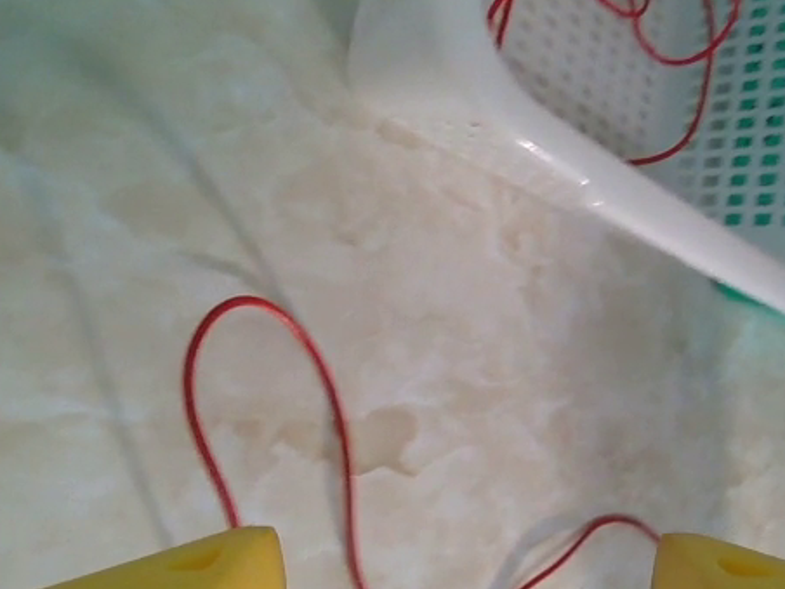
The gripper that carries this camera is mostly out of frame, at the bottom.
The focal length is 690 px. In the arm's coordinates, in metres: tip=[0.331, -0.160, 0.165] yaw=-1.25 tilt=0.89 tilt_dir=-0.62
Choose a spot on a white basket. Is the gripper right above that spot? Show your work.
White basket: at (765, 205)
Going straight down, the gripper lands at: (113, 438)
Offset right in the picture ~ 0.272 m
Offset up in the picture ~ 0.094 m
Picture right, in the arm's axes = (cos(yaw), sin(yaw)) = (cos(-1.25), sin(-1.25)) = (0.315, -0.949)
Picture up, in the arm's axes = (-sin(yaw), cos(yaw)) = (0.949, 0.315)
Move = offset right * picture right + offset up * picture up = 0.272 * (0.315, -0.949) + 0.094 * (0.949, 0.315) = (0.175, -0.229) m
Target = tip + move = (0.331, -0.160) + (0.175, -0.229) = (0.506, -0.389) m
Distance to move = sqrt(0.175**2 + (-0.229)**2) = 0.288 m
Lined up (within 0.02 m)? 0.288 >= 0.02, so no
